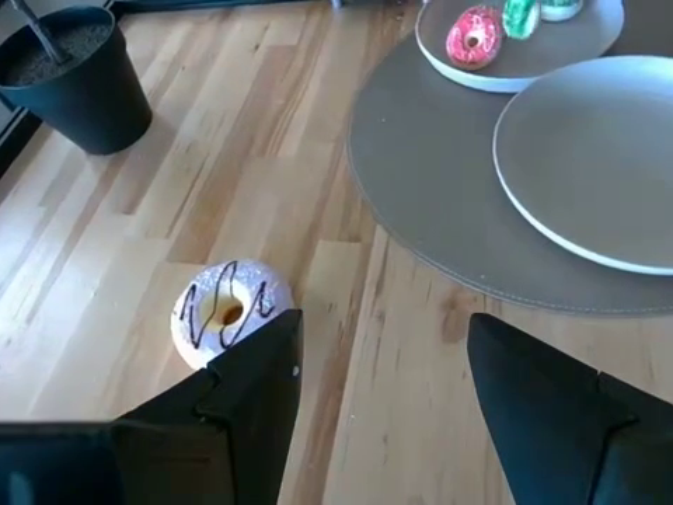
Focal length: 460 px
- how far away is pixel [247, 267] from the camera in this shot
- 33.2 cm
- What's the camera depth reading for the red-pink donut at [473, 35]?
- 43.7 cm
- Looking at this photo, what's the depth of pixel [384, 150]?
- 41.0 cm
- Tell me which of pixel [166, 126] and pixel [599, 277] is more distant from the lens.
- Pixel [166, 126]
